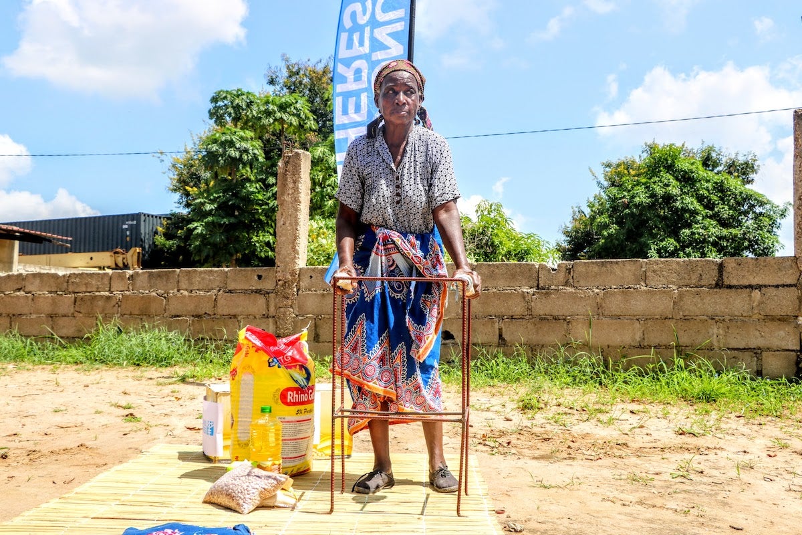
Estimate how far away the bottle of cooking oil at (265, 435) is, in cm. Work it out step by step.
Edge pixels: (266, 405), (266, 471)
Physical span ~ 31.0 cm
Span in pixels = 471 - 405 = 66 px
Focal length ~ 640 px
Depth = focal length * physical span / span in pixels = 640 * 31.0 / 66 = 300.6 cm
